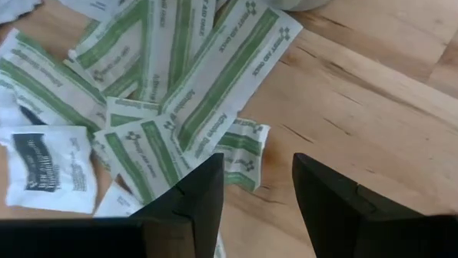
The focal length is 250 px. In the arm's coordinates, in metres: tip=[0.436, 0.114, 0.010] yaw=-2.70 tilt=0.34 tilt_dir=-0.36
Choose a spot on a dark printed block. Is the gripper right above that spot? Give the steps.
Dark printed block: pixel (45, 169)
Going straight down, the gripper lands at: (266, 154)
Offset right in the picture ≈ -0.127 m
Offset up in the picture ≈ -0.015 m
Picture right, in the arm's axes = (cos(yaw), sin(yaw)) = (cos(-2.70), sin(-2.70)) = (-0.904, -0.427)
Picture up, in the arm's axes = (-sin(yaw), cos(yaw)) = (0.427, -0.904)
Move = offset right × picture right + offset up × picture up = -0.127 × (-0.904, -0.427) + (-0.015) × (0.427, -0.904) = (0.108, 0.068) m
Goal = tip + move = (0.436, 0.114) + (0.108, 0.068) = (0.544, 0.182) m
Distance to move = √(0.108² + 0.068²) = 0.128 m
Lined up (within 0.02 m)? 0.128 ≥ 0.02, so no
